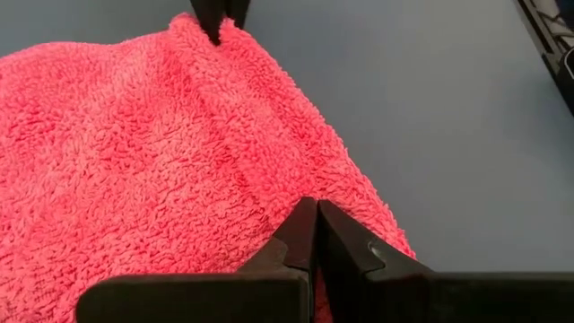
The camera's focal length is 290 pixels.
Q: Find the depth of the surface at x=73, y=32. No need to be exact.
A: It's 0.14 metres away.
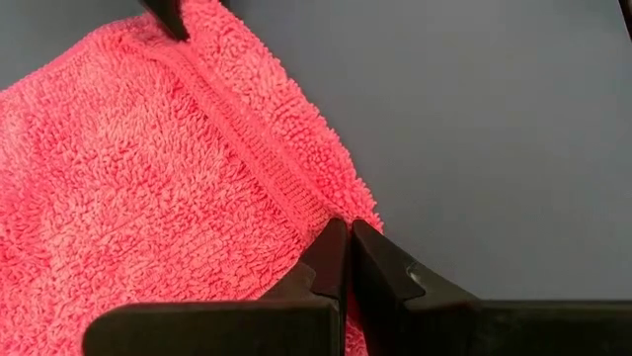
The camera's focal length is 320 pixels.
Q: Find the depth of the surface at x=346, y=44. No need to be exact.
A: It's 0.12 metres away.
